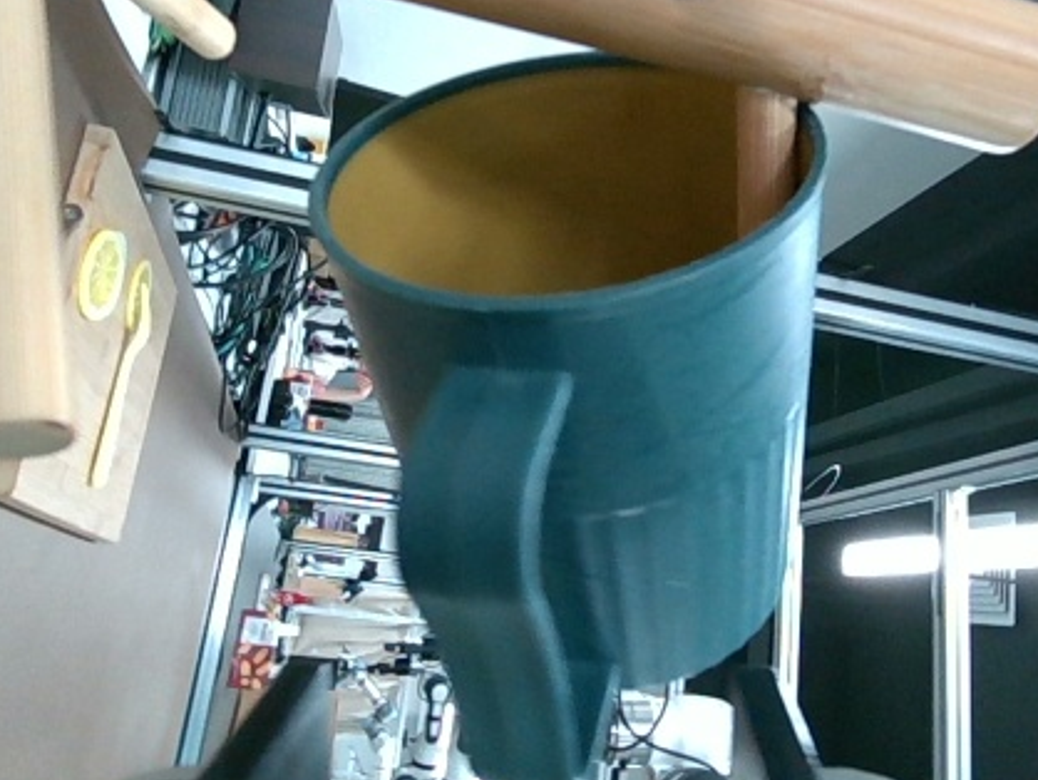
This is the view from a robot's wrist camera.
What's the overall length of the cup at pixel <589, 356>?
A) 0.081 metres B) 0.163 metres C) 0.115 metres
C
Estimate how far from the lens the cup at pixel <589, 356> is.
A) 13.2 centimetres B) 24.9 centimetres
A
